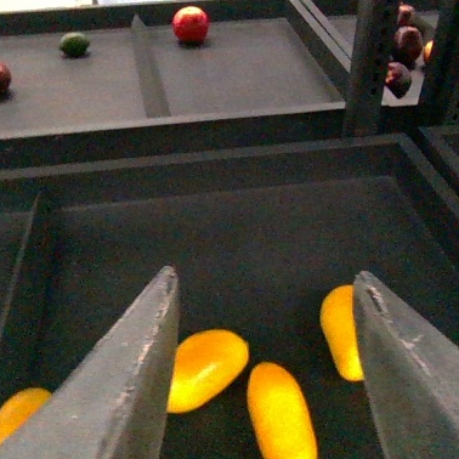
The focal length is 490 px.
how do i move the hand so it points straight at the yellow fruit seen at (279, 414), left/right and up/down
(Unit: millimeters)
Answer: 47 right, 365 down
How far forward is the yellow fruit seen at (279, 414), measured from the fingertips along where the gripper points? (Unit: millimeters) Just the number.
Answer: 215
